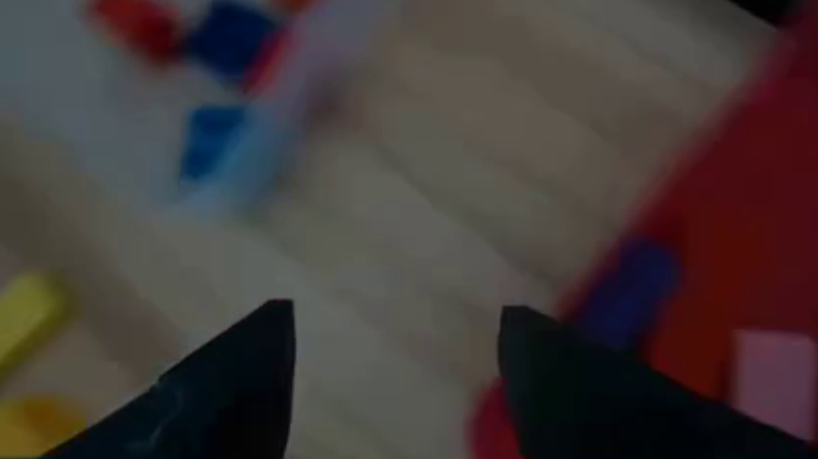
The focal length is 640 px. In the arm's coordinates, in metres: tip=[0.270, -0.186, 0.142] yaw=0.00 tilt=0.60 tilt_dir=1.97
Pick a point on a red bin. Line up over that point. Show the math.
Red bin: pixel (809, 252)
Going straight down, the gripper lands at: (469, 328)
Offset right in the image ~ 0.120 m
Offset up in the image ~ 0.026 m
Image right, in the arm's axes = (cos(yaw), sin(yaw)) = (cos(0.00), sin(0.00)) = (1.000, 0.000)
Image up, in the arm's axes = (-sin(yaw), cos(yaw)) = (0.000, 1.000)
Move = offset right * image right + offset up * image up = 0.120 * (1.000, 0.000) + 0.026 * (0.000, 1.000) = (0.120, 0.026) m
New position = tip + move = (0.270, -0.186) + (0.120, 0.026) = (0.390, -0.160) m
Distance to move = sqrt(0.120**2 + 0.026**2) = 0.123 m
Lined up already (within 0.02 m)? 0.123 >= 0.02, so no
